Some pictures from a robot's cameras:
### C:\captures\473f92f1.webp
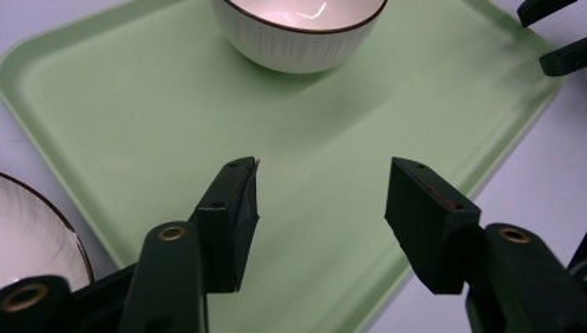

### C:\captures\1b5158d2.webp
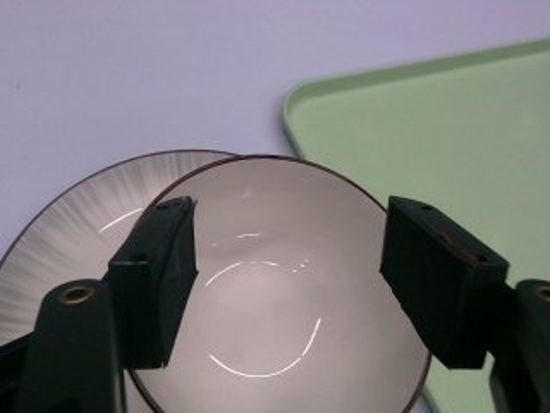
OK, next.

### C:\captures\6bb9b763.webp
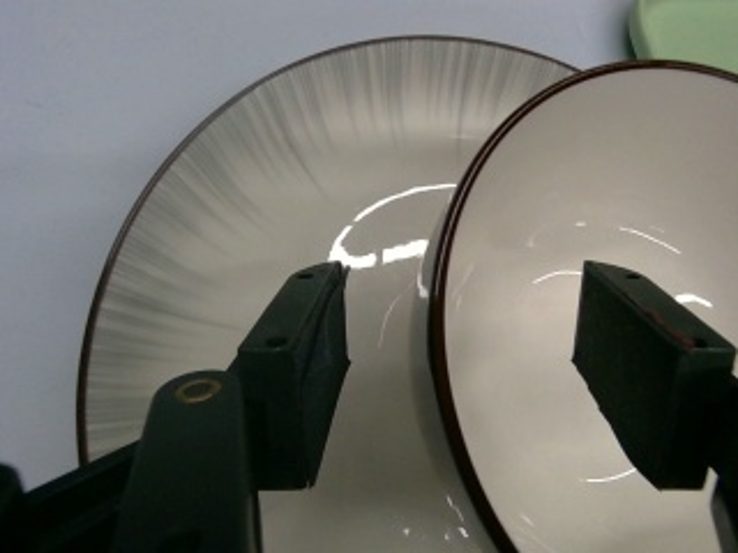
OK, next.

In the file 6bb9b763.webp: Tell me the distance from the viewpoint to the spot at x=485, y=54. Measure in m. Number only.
0.146
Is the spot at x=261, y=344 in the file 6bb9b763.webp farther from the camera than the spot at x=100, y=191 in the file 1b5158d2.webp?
nope
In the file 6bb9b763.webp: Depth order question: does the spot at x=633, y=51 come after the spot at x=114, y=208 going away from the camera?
yep
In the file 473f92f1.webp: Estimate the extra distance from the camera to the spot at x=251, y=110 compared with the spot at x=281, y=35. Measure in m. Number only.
0.048
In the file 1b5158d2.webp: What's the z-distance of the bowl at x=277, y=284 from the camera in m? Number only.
0.199
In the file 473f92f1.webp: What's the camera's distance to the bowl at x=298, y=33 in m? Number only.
0.161
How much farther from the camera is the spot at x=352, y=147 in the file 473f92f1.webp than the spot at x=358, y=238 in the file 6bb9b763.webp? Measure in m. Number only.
0.061
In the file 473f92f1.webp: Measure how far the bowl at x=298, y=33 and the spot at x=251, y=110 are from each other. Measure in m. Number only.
0.068
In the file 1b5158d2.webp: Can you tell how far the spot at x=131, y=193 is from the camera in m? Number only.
0.202
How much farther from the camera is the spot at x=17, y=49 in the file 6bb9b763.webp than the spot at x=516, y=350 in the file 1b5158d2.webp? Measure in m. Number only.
0.091
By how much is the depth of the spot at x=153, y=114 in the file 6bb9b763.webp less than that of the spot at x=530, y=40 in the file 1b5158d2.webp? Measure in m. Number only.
0.199
